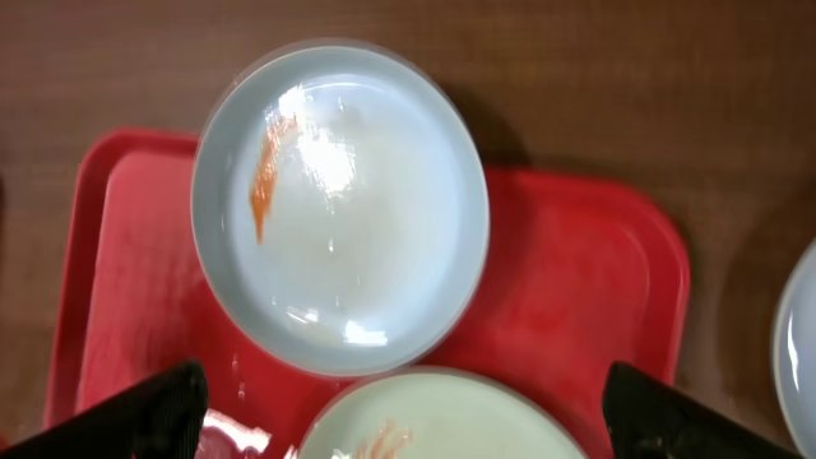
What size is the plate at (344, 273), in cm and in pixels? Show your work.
Real span ≈ 18.9 cm
Edge pixels: (339, 43), (339, 375)
Apparent span = 375 - 43 = 332 px
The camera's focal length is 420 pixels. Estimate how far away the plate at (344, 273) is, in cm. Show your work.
Depth = focal length × real span / apparent span = 420 × 18.9 / 332 = 23.9 cm
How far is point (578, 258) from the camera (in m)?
0.22
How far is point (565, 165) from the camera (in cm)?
23.0
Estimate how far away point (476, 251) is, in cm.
21.3
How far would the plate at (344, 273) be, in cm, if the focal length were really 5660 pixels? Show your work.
Depth = focal length × real span / apparent span = 5660 × 18.9 / 332 = 322.2 cm
